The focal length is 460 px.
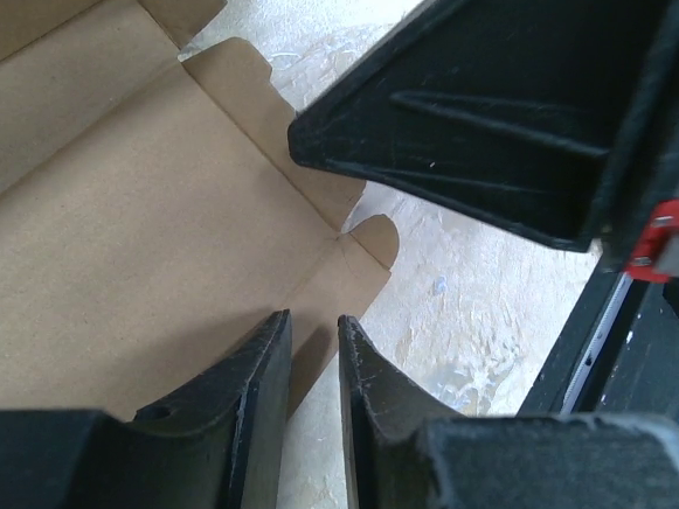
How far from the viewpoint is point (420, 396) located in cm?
8.3

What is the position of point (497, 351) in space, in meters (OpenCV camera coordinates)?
(0.071, 0.044, 0.204)

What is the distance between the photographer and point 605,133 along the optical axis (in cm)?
8.8

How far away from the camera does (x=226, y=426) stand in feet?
0.233

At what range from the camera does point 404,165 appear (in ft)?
0.386

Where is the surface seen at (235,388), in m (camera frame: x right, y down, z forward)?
(-0.020, 0.025, 0.087)

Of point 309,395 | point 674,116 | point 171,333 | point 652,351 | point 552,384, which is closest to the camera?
point 674,116

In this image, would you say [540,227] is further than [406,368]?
No

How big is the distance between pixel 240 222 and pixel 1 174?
0.216 feet

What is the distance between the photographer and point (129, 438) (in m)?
0.040

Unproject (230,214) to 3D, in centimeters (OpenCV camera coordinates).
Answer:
(-3.6, -1.3, 15.0)

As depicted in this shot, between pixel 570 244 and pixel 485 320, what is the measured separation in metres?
0.108

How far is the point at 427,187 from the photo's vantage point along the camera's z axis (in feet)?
0.381

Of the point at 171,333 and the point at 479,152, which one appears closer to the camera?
the point at 479,152

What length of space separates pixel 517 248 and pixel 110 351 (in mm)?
179

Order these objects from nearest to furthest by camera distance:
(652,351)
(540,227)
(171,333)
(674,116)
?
1. (674,116)
2. (540,227)
3. (171,333)
4. (652,351)

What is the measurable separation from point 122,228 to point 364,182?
8.3 centimetres

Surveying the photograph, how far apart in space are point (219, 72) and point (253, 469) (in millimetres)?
122

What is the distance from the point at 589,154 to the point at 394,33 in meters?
0.048

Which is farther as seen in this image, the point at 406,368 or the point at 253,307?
the point at 406,368

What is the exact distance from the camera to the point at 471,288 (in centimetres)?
20.1

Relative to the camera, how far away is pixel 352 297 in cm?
16.8

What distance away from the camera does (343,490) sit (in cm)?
15.8
